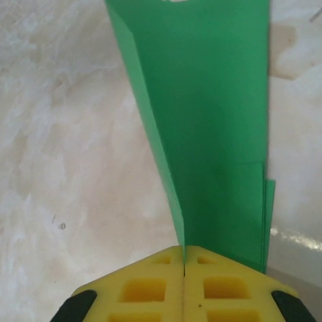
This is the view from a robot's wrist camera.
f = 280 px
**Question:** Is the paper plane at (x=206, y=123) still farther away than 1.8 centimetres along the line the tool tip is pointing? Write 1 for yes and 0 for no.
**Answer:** 1

